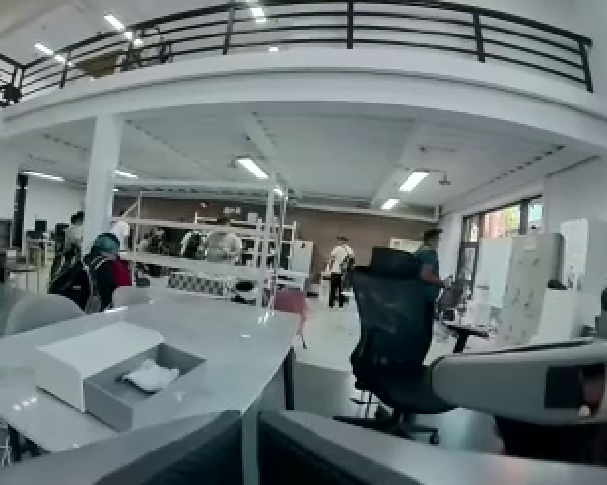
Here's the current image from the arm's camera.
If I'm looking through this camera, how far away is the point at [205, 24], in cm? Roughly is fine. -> It's about 288 cm away.
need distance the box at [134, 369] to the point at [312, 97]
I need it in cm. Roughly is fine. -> It comes to 258 cm.
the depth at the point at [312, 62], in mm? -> 2454 mm, roughly.
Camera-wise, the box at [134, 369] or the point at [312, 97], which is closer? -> The box at [134, 369], it seems.
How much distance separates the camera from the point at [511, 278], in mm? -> It's about 3544 mm away.
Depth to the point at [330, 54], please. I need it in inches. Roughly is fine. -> The point at [330, 54] sits about 96 in away.
